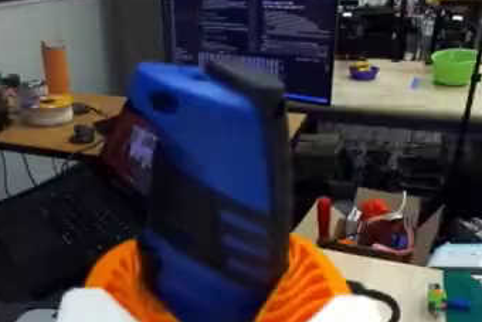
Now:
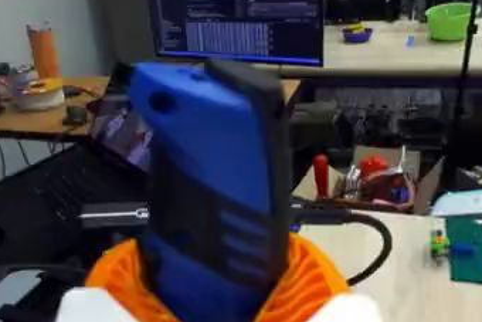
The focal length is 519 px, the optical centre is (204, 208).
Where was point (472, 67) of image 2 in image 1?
[473, 114]
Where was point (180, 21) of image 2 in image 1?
[193, 50]
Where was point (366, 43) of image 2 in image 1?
[372, 81]
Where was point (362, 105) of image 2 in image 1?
[363, 140]
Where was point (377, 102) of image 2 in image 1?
[379, 139]
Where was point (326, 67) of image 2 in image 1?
[333, 105]
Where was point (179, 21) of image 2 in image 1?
[191, 50]
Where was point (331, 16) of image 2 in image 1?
[339, 53]
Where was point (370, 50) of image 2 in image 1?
[375, 88]
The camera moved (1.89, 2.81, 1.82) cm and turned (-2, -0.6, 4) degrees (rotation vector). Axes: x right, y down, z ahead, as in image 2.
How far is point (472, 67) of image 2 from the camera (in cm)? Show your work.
Match in image 1: (473, 114)
Lens distortion: small
Without the rotation = (473, 114) rotated by (2, 0.6, -4) degrees = (474, 76)
Shift in y = 76 - 67 = 9 px, too small to triangulate
Depth ≈ 186.9 cm
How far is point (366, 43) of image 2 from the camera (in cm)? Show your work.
Match in image 1: (372, 81)
Lens distortion: small
Without the rotation = (372, 81) rotated by (2, 0.6, -4) degrees = (370, 49)
Shift in y = 49 - 43 = 6 px, too small to triangulate
Depth ≈ 235.4 cm
